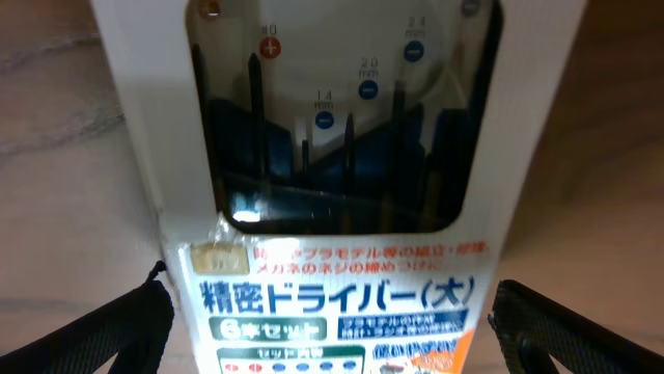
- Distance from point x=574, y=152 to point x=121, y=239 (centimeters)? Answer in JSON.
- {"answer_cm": 12.6}
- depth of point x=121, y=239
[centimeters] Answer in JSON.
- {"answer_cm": 9.3}
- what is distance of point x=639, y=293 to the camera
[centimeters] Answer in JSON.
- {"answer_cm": 11.8}
